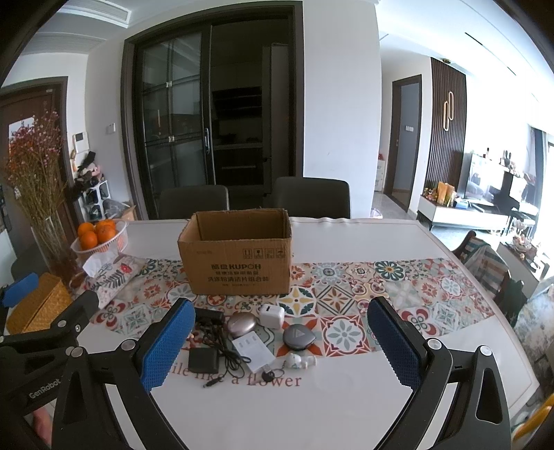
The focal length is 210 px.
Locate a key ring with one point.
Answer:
(277, 374)

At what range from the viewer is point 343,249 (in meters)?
0.64

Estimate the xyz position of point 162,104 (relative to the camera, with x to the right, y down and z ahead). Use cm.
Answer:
(-100.4, -114.7, 135.0)

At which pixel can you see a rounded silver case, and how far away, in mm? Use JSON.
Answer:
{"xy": [241, 324], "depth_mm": 372}

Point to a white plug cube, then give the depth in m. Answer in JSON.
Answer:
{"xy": [272, 315], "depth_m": 0.376}

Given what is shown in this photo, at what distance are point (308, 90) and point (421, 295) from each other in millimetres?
1445

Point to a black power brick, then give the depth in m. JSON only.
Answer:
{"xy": [203, 360], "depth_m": 0.301}

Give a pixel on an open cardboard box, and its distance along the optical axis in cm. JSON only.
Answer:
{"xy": [239, 267], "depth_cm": 42.8}

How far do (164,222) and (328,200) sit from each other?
74.7cm

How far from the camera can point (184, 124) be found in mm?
1460

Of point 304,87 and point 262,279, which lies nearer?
point 262,279

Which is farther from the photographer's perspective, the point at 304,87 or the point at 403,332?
the point at 304,87

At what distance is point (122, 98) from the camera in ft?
3.84

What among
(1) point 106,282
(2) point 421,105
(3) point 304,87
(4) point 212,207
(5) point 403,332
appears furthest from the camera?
(2) point 421,105

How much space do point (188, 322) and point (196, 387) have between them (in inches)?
11.21

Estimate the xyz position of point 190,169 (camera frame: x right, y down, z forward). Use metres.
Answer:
(-0.768, -0.593, 1.658)

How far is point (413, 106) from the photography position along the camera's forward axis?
2492 mm

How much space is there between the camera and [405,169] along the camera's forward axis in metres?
3.23

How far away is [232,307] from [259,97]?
1686 millimetres

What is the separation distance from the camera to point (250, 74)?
1.37 meters

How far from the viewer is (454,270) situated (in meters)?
0.51

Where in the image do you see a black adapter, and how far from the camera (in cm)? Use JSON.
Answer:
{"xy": [210, 316], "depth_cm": 38.8}

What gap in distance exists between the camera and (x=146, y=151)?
1548 millimetres
